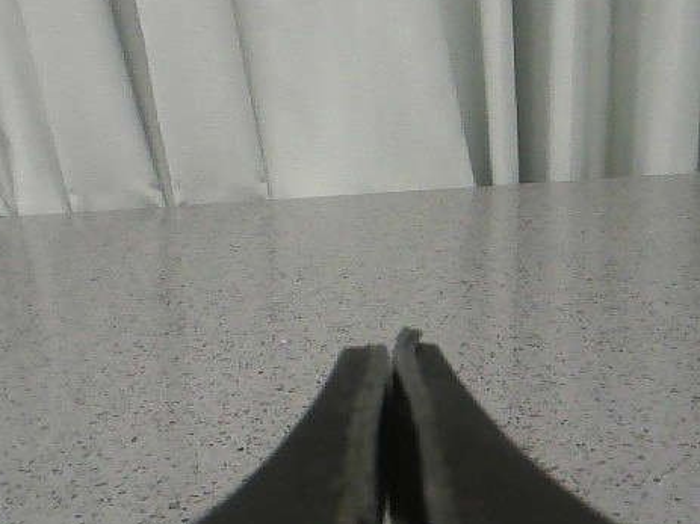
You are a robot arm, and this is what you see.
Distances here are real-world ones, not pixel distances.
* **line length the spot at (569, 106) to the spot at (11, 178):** 51.0 cm.
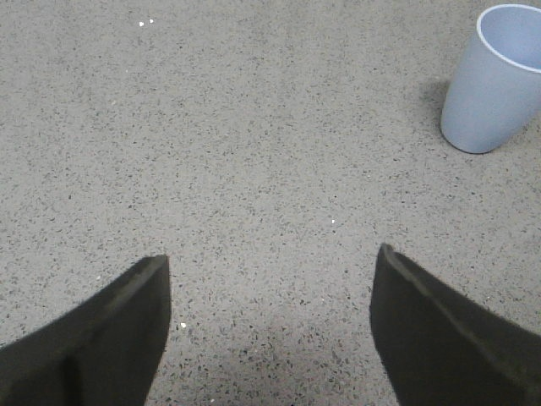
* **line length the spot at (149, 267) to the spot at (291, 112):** 30.4 cm.
